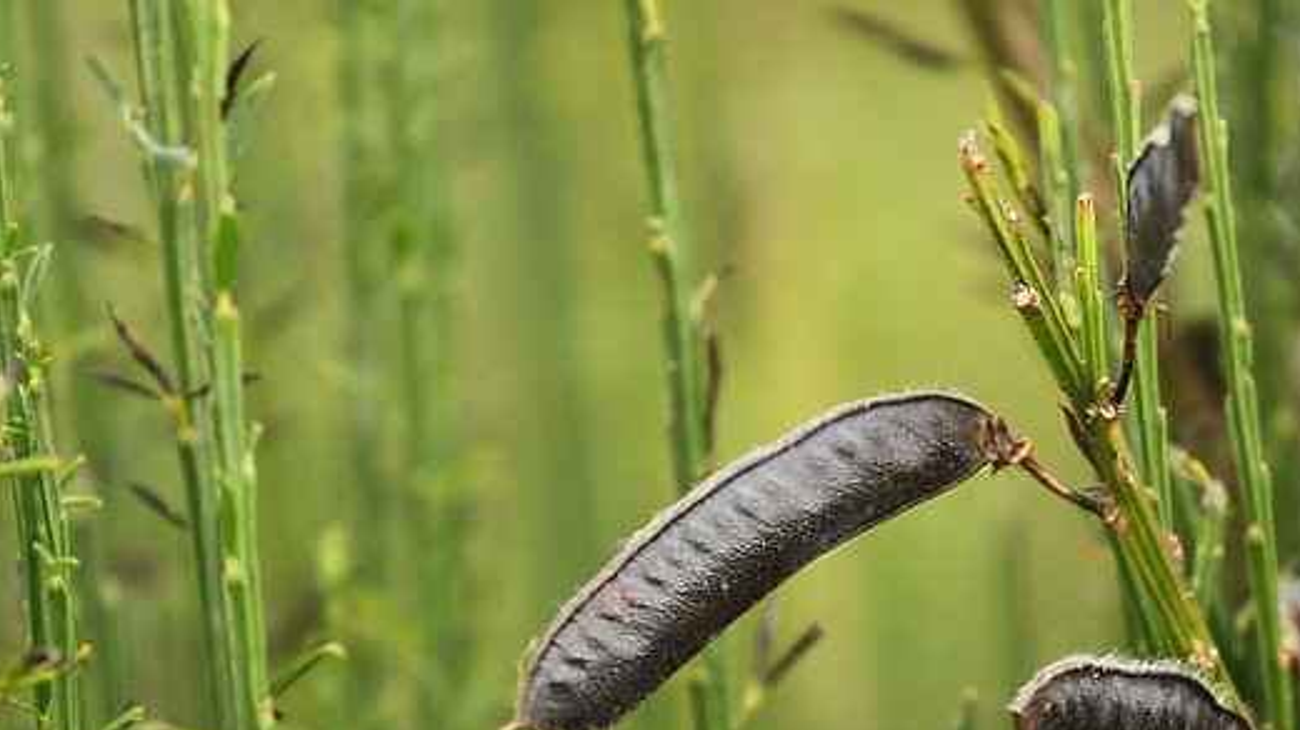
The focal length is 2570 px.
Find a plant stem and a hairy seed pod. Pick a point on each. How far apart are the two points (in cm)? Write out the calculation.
Plant stem: pixel (1191, 638), depth ~ 19.9 cm
Hairy seed pod: pixel (746, 548), depth ~ 18.1 cm
Offset in the image plane ~ 3.5 cm
Depth offset = 19.9 - 18.1 = 1.8 cm
Total distance = sqrt(offset in the image plane**2 + depth offset**2) = sqrt(3.5**2 + 1.8**2) = 3.9 cm
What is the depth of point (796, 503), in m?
0.182
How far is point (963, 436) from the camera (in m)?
0.187
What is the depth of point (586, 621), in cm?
17.8
